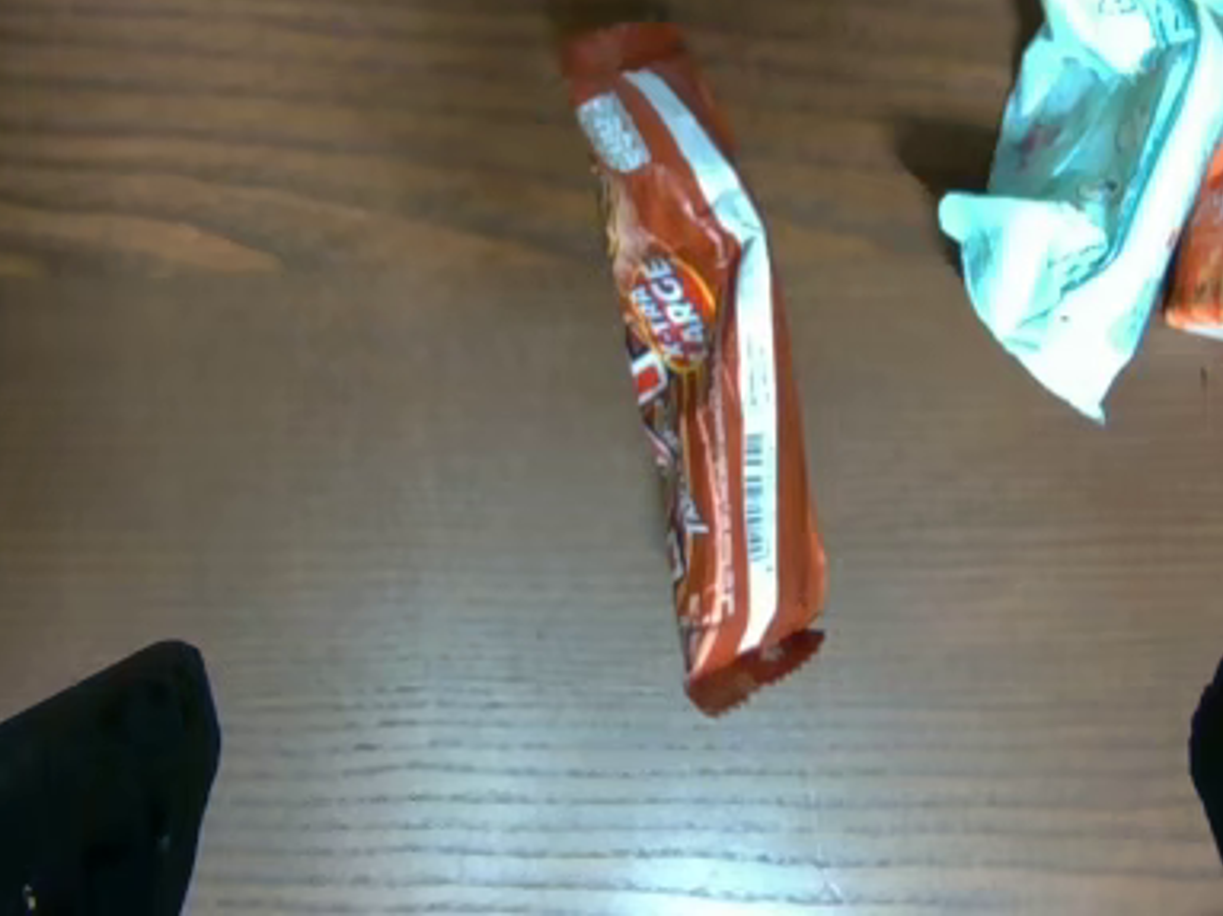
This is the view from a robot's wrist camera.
<question>If the brown snack bar tows the teal packet at <1125, 75> behind it, which way is the pair heading in the image, left or right?</question>
<answer>left</answer>
<question>Suppose a toss meant for the brown snack bar hit the teal packet at <1125, 75> instead. Did it go wide to the left or right of the target, as seen by the camera?</question>
<answer>right</answer>
<question>In top-left-origin pixel coordinates, would checking whether the y of the brown snack bar is below the y of the teal packet at <1125, 75> numerically return true?</question>
<answer>no</answer>
